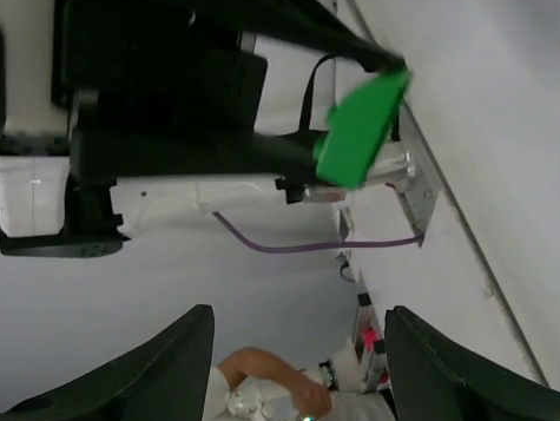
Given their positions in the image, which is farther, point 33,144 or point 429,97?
point 429,97

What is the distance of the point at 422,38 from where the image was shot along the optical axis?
479 mm

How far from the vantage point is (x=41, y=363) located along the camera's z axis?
154.2 centimetres

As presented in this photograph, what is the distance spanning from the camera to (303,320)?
1.69 meters

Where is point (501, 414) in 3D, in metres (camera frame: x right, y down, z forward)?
(0.030, 0.028, 0.059)

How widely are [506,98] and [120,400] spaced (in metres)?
0.36

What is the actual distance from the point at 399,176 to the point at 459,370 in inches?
19.88

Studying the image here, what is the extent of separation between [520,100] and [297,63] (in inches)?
23.98

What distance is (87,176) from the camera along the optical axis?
0.20 metres

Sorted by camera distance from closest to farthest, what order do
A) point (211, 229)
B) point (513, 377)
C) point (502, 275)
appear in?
point (513, 377) → point (502, 275) → point (211, 229)

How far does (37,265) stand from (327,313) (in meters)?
0.96

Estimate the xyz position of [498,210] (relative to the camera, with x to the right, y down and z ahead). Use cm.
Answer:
(18.9, 0.0, 39.2)

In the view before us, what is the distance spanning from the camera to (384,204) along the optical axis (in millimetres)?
710

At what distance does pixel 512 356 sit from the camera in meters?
0.40

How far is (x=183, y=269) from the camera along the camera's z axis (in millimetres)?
1340

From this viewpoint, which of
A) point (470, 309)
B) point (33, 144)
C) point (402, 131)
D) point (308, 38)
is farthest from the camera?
point (402, 131)

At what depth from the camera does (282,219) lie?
48.45 inches

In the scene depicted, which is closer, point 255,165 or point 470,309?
point 255,165

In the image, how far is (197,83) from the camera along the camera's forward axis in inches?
8.82

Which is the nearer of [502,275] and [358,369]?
[502,275]

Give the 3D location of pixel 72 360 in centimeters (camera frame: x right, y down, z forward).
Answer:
(-69.8, 50.6, 156.5)

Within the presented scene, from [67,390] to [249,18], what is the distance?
5.97 inches

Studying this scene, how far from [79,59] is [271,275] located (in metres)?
1.29
